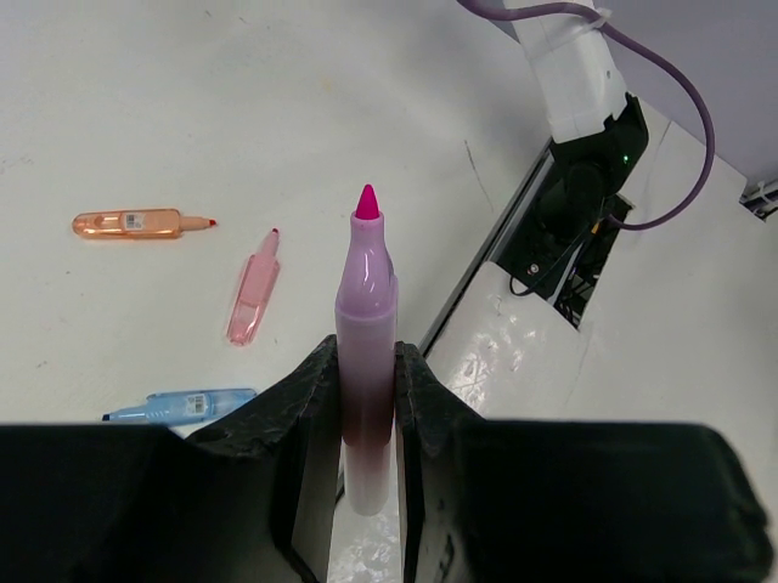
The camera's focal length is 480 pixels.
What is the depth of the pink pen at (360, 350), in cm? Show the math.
Physical size ≈ 1.3 cm
Edge pixels: (338, 350), (393, 350)
Size in pixels = 393 - 338 = 55 px
Distance = focal length · physical size / size in pixels = 480 · 1.3 / 55 = 11.3 cm
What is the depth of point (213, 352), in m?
0.402
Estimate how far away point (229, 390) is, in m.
0.391
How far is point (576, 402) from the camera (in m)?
0.489
